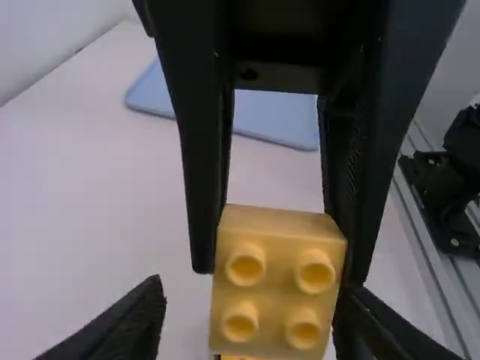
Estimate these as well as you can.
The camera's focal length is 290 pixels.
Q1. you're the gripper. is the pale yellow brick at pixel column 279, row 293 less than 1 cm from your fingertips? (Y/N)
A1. N.

